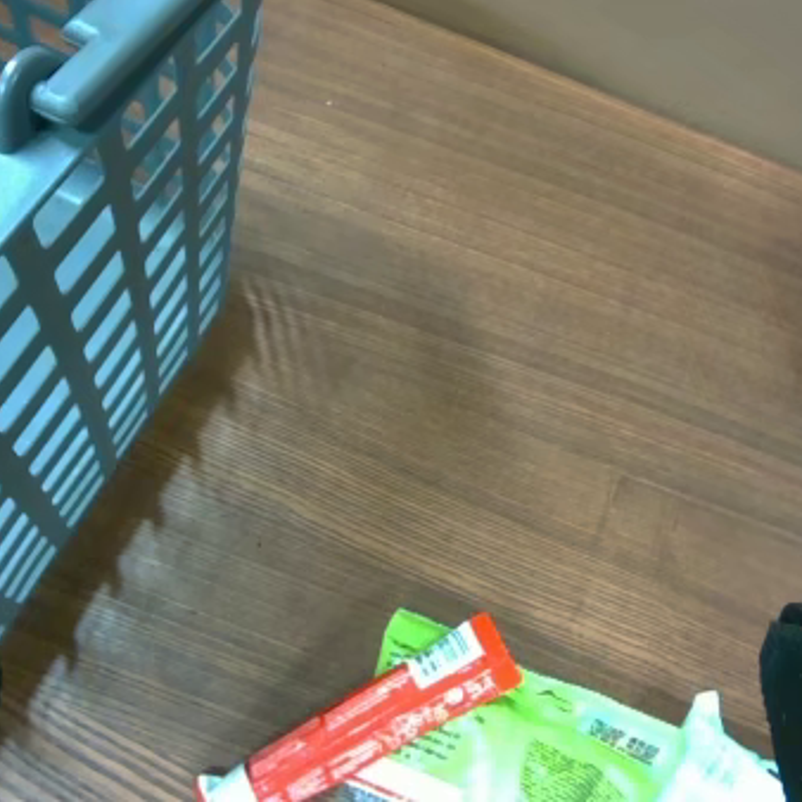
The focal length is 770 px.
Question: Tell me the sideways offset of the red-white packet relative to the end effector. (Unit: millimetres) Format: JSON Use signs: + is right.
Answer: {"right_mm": 33}

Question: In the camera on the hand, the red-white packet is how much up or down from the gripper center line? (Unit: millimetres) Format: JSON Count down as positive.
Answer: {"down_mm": 194}

